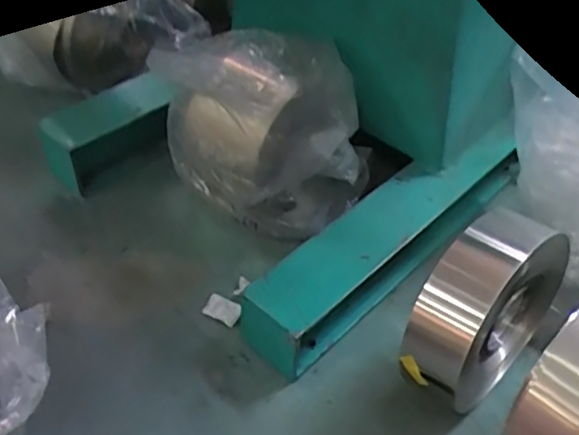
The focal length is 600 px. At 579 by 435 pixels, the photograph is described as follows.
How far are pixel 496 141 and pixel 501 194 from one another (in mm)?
118

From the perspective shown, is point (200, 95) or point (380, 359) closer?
point (380, 359)

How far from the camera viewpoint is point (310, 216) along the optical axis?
0.924 m

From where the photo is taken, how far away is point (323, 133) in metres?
0.854

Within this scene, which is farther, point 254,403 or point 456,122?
point 456,122

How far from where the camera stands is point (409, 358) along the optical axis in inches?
26.62

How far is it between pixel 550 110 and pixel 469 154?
0.141 m

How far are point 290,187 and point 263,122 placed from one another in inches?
4.33

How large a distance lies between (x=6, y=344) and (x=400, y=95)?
622mm

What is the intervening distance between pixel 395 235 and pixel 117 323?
0.406 metres

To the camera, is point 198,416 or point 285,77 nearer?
point 198,416

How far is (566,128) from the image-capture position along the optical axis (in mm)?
810

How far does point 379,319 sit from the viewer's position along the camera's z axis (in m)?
0.857

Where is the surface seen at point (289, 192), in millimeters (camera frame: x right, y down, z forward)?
(1, -38, 904)

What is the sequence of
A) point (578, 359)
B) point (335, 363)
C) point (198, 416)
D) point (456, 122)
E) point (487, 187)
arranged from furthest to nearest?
1. point (487, 187)
2. point (456, 122)
3. point (335, 363)
4. point (198, 416)
5. point (578, 359)

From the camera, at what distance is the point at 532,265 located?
66.3 centimetres

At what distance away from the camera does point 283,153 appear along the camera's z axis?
0.881 metres

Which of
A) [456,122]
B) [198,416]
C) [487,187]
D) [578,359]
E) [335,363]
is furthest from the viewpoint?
[487,187]

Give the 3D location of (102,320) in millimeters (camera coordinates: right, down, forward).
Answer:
(-261, 144, 830)

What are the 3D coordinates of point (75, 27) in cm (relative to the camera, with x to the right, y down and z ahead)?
(-39.1, -34.8, 109.1)

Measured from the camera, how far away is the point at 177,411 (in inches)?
29.07

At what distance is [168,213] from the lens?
94.9 centimetres

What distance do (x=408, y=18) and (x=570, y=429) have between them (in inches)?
21.29
